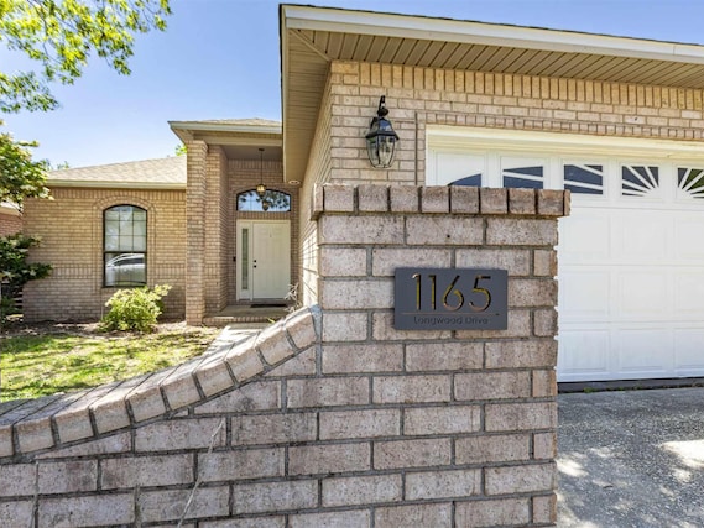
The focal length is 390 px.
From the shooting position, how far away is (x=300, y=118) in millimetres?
4742

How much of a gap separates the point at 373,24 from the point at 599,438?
3345 mm

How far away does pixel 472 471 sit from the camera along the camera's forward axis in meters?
1.39

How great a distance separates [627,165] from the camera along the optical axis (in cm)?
397

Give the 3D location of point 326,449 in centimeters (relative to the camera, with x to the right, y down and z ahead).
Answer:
(-9, 63, 131)

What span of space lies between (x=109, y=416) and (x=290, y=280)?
28.9ft

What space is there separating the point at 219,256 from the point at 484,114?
6.34 metres

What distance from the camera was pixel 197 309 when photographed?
7675mm

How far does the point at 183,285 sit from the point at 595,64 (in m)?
8.71

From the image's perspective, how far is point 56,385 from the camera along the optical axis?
3.99 m

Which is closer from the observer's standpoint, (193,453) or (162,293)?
(193,453)

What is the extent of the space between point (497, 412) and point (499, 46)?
283 cm

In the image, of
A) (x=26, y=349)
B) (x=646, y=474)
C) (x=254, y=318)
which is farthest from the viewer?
(x=254, y=318)

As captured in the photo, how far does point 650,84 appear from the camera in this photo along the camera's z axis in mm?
3666

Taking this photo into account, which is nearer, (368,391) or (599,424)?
(368,391)

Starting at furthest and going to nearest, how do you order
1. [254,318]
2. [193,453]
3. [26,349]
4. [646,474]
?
[254,318] → [26,349] → [646,474] → [193,453]

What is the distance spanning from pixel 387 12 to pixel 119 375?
4530 millimetres

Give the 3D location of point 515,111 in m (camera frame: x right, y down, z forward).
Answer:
(1.45, -1.35, 3.46)

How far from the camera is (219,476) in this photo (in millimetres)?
1260

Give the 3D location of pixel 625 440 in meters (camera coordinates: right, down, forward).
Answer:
(1.86, 1.20, 2.67)

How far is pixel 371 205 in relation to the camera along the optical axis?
1329 millimetres

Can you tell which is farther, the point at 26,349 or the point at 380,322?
the point at 26,349

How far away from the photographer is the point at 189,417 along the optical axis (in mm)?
1253
